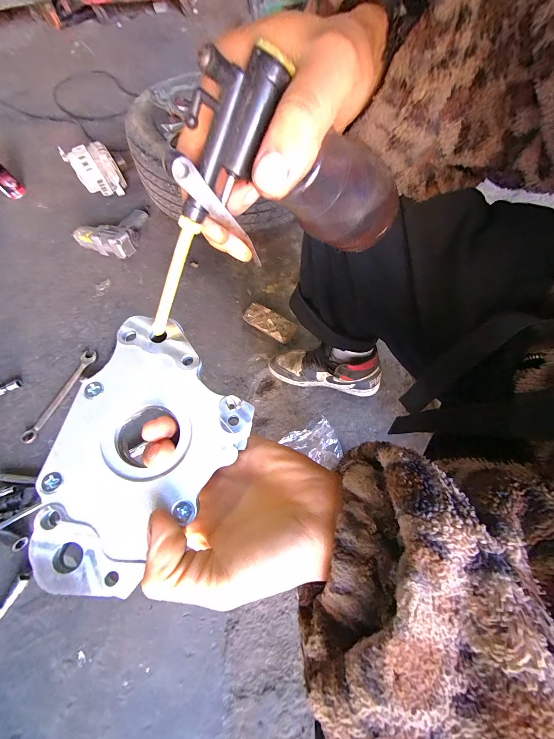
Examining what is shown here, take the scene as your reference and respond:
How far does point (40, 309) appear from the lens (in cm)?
80.2

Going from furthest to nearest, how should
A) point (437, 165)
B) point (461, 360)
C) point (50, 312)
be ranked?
point (50, 312) → point (461, 360) → point (437, 165)

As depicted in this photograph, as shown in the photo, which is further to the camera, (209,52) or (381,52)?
(381,52)

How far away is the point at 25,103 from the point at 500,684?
241.5 cm

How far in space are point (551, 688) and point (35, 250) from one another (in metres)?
1.33

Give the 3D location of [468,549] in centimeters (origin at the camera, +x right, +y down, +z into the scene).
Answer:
(8.3, 7.8, 11.8)

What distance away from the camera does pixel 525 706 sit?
103 mm

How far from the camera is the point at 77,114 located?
56.71 inches

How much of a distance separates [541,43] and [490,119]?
0.136 feet

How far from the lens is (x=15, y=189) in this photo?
1.00 m

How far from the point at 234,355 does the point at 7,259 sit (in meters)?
0.85

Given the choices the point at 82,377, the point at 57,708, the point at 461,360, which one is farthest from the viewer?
the point at 82,377

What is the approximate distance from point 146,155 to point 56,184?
60.7 centimetres

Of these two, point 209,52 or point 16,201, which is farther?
point 16,201

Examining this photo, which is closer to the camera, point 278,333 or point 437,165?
point 437,165

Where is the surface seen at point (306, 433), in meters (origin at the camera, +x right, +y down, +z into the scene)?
(0.065, 0.140, 0.597)

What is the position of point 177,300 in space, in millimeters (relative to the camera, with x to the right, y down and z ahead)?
(-288, -200, 792)

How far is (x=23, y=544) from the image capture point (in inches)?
21.09

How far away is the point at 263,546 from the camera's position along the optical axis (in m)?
0.14

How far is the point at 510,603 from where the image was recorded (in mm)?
111

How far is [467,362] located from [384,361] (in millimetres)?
460

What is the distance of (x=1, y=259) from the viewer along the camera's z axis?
0.91 metres

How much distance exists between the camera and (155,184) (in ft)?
2.70
